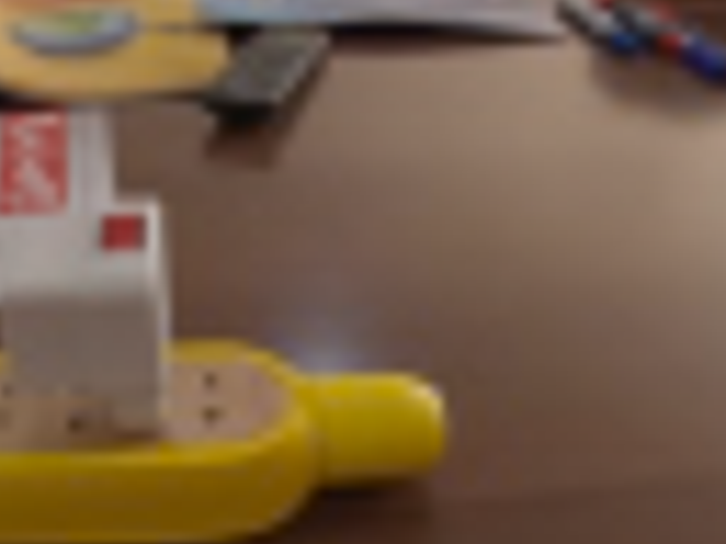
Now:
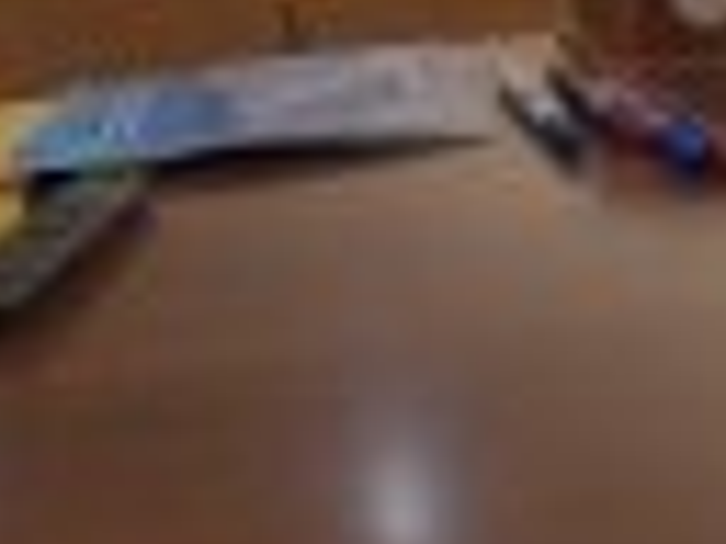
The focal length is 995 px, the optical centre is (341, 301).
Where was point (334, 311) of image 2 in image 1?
[505, 132]
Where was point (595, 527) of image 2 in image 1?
[713, 251]
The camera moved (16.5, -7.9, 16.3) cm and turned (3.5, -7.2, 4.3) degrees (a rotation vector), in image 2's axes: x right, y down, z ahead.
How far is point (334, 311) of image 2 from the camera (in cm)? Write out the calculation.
Match in image 1: (505, 132)
Lens distortion: small
With the camera's turn undone = (505, 132) rotated by (-3.5, 7.2, -4.3) degrees = (623, 173)
Parallax in x = 623 - 334 = 289 px
Pixels from centre = 623 - 341 = 282 px
Depth = (focal length × move right - pixels from centre × move ahead) / parallax = (995 × 16.5 - 282 × 16.3) / 289 = (16417.5 - 4596.6) / 289 = 11820.9 / 289 = 40.9 cm
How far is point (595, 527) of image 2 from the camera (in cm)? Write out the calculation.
Match in image 1: (713, 251)
Lens distortion: too large to triangulate
Estimated depth ≈ 28.2 cm
